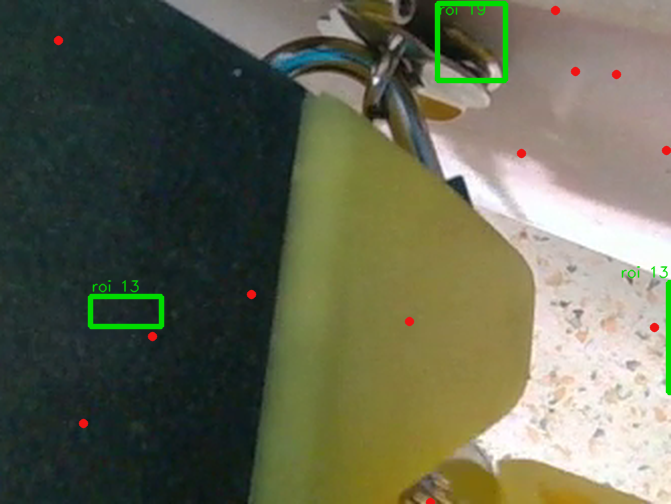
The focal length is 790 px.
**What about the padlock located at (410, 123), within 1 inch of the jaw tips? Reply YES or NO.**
NO

